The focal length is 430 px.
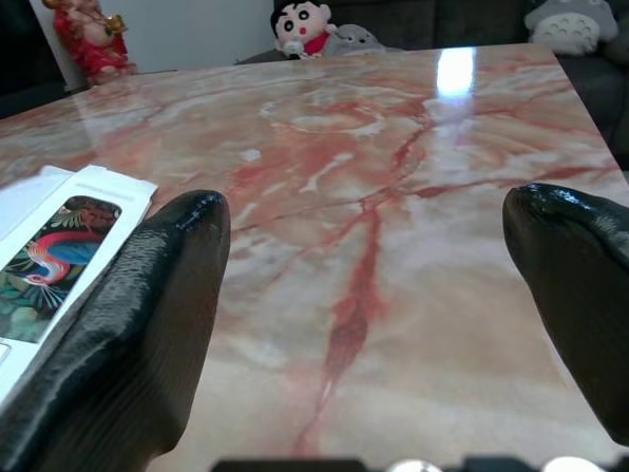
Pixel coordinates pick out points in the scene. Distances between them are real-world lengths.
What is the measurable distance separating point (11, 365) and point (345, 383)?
149 millimetres

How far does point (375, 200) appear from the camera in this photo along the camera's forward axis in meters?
0.296

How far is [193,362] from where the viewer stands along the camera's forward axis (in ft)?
0.258

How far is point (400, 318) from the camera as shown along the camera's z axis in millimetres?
199

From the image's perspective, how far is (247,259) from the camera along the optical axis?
257 millimetres

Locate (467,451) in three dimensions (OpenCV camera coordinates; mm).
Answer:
(51, 72, 142)

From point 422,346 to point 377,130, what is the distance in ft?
0.910

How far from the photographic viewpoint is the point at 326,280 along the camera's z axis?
0.755 feet

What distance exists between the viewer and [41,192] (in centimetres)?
31.4

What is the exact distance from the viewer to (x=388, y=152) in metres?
0.365

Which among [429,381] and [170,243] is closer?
[170,243]

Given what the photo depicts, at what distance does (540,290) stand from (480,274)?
0.134m

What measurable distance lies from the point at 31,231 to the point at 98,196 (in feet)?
0.198

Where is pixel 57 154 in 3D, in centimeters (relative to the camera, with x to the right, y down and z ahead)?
(-30.8, -9.8, 51.1)

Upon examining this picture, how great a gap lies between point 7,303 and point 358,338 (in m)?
0.177

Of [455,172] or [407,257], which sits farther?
[455,172]

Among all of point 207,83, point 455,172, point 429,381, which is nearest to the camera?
point 429,381

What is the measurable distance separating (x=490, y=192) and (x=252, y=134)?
0.886ft

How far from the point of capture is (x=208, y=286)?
8.5cm

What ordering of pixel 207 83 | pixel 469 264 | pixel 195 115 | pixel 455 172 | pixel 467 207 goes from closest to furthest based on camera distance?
pixel 469 264, pixel 467 207, pixel 455 172, pixel 195 115, pixel 207 83

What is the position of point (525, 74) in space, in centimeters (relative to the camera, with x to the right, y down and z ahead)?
(26.2, -20.1, 51.9)

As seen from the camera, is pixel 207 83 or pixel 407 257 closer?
pixel 407 257

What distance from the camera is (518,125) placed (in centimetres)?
37.9
